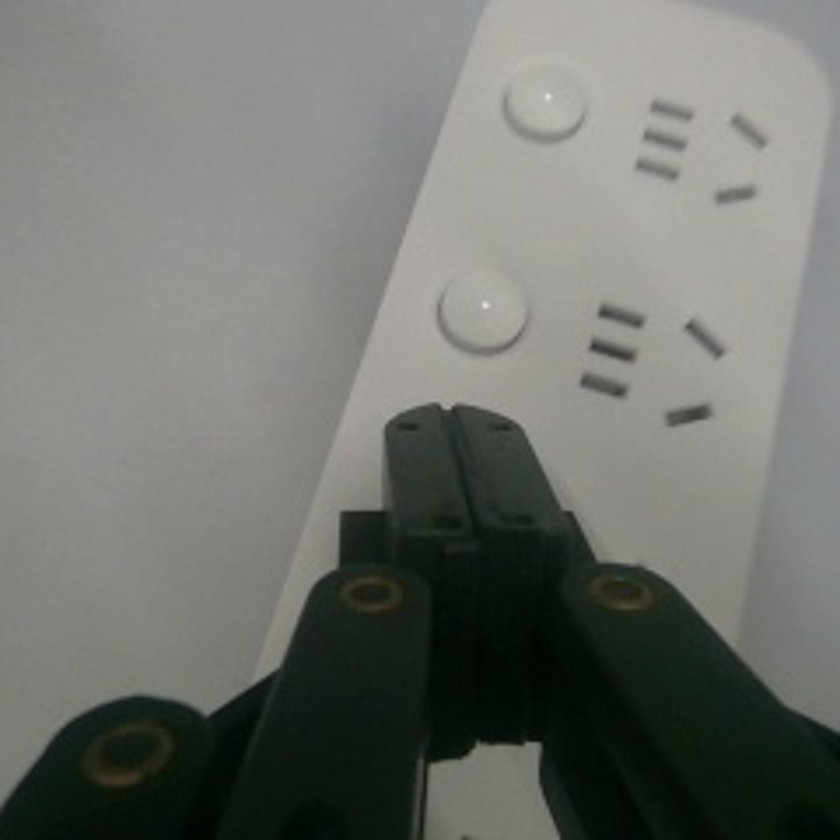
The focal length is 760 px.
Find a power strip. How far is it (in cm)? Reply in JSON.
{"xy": [589, 309], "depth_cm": 12.7}
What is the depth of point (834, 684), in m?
0.141
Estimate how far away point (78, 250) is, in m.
0.162
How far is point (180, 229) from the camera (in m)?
0.164
